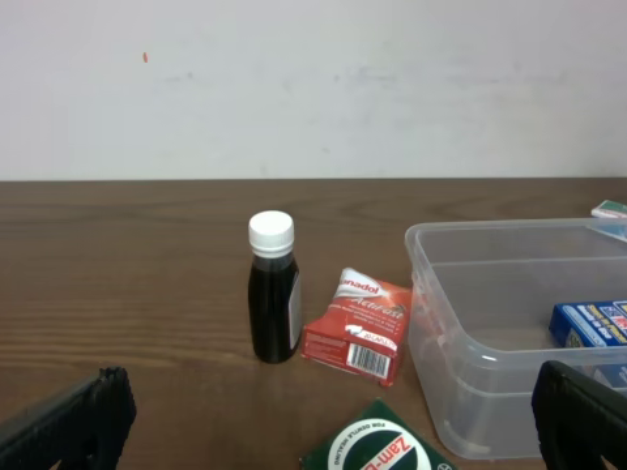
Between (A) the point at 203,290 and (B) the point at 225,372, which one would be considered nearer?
(B) the point at 225,372

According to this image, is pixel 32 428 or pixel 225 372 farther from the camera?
pixel 225 372

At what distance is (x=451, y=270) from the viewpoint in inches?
12.30

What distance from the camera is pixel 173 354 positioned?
0.332 metres

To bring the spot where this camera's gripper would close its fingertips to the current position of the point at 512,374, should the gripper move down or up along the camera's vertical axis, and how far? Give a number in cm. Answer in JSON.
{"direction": "down", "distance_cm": 3.7}

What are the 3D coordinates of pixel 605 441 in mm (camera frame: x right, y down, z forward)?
(50, 35, 70)

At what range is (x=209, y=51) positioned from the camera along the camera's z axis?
527 millimetres

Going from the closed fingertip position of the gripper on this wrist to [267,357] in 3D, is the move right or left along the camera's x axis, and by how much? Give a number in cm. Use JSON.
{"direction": "left", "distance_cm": 3.6}

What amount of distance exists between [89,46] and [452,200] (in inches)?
19.58

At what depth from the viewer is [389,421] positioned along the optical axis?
0.250 m

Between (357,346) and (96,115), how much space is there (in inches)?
18.96

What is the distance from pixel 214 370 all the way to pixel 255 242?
11.1 cm

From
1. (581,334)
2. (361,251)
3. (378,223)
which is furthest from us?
(378,223)

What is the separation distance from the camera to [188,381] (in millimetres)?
309

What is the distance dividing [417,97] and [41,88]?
1.605 feet

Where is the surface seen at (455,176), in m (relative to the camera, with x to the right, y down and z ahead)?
(0.208, -0.085, 0.618)

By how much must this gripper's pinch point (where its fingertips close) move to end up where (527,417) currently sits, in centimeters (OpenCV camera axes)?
(11.6, 6.6, 13.3)

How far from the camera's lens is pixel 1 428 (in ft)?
0.219

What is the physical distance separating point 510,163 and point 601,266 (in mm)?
332

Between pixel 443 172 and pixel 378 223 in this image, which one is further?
pixel 443 172

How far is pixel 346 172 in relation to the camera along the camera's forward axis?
0.615m

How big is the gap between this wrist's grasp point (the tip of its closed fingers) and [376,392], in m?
0.222

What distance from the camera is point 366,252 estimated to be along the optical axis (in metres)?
0.455

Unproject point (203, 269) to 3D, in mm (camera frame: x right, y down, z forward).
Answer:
(-111, 35, 430)

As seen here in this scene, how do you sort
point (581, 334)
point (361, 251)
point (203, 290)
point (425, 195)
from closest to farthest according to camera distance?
point (581, 334) → point (203, 290) → point (361, 251) → point (425, 195)

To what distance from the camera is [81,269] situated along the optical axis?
433 millimetres

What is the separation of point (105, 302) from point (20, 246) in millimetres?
168
